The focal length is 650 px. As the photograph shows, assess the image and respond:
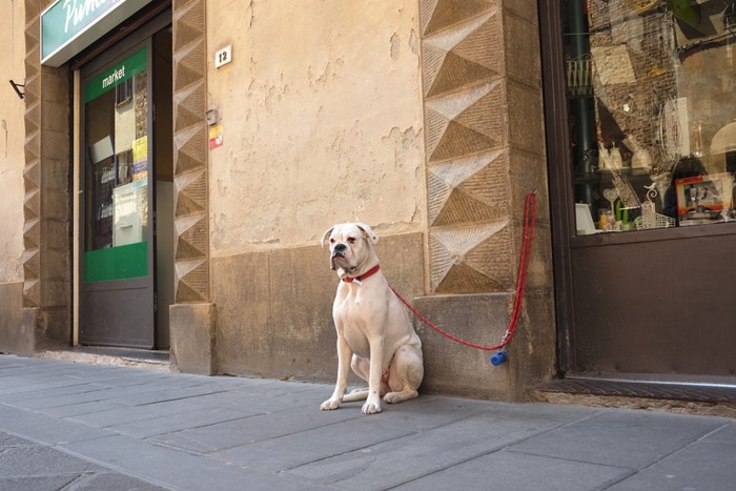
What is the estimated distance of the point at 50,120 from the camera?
9.87 meters

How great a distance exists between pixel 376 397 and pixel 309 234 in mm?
1950

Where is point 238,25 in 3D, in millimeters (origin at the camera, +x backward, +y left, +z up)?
(-6293, 1266, 2142)

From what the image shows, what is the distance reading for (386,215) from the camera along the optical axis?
4852mm

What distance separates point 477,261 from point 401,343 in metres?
0.73

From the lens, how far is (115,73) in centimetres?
917

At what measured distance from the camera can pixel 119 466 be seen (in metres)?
2.98

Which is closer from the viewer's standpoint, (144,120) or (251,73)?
(251,73)

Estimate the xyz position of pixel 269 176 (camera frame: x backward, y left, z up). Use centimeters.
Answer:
(-591, 90, 64)

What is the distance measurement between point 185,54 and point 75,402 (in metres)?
3.70

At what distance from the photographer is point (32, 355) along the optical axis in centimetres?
943

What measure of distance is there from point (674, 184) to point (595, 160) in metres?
0.54

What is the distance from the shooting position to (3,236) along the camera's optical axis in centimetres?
1086

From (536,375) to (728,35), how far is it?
7.90 ft

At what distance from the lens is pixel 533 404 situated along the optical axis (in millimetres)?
3941

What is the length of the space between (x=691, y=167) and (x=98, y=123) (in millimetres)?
8399

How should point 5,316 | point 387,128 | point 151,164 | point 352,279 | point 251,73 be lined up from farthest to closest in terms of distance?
point 5,316 > point 151,164 > point 251,73 > point 387,128 > point 352,279

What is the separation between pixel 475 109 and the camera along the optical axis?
424 cm

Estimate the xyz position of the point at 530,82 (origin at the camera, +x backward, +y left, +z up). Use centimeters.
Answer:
(-436, -110, 110)

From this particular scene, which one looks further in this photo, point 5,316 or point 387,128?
point 5,316

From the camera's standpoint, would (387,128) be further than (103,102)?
No

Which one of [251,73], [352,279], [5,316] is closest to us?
[352,279]

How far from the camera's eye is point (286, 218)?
5.70 m
